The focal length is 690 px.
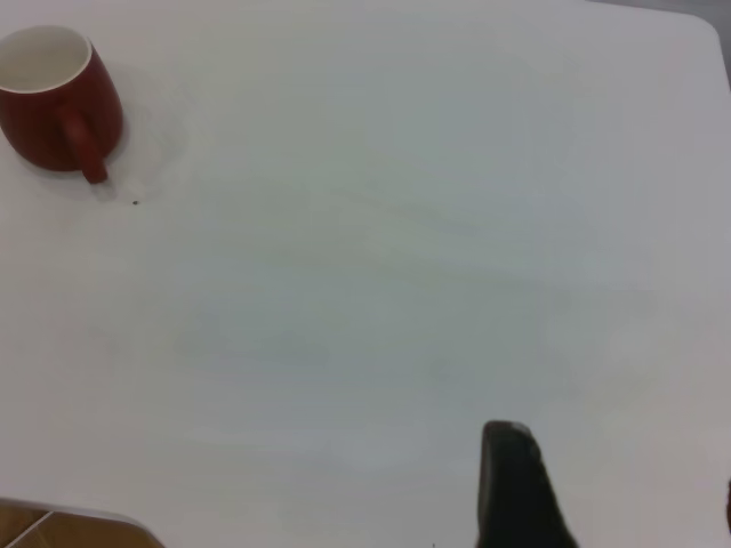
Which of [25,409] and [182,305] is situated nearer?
[25,409]

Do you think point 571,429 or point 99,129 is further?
point 99,129

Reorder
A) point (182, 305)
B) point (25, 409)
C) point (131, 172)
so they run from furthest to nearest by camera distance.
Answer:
point (131, 172) > point (182, 305) > point (25, 409)

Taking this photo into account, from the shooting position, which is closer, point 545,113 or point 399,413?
point 399,413

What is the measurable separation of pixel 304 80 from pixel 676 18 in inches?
14.54

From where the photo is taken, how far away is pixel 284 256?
53.5 centimetres

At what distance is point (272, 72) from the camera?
0.633 m

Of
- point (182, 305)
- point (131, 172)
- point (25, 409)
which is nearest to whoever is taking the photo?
point (25, 409)

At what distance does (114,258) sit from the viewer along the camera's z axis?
531 mm

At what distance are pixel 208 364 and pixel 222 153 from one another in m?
0.192

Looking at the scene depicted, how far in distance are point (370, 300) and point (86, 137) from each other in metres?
0.246

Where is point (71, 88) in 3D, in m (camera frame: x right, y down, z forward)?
(-0.209, -0.139, 0.509)

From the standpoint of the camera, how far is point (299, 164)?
0.580 meters

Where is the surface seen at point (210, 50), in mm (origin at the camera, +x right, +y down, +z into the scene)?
(-137, -211, 644)

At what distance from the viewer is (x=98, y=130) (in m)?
0.548

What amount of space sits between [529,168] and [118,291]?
34.3cm

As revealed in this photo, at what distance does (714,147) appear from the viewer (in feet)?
1.964

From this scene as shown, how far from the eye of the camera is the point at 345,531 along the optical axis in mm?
435

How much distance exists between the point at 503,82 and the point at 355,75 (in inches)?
5.26

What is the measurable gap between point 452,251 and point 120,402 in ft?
0.872

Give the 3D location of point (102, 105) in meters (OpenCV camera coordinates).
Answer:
(-0.198, -0.134, 0.539)

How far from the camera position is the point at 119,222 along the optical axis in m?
0.547

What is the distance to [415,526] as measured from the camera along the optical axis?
43.7cm
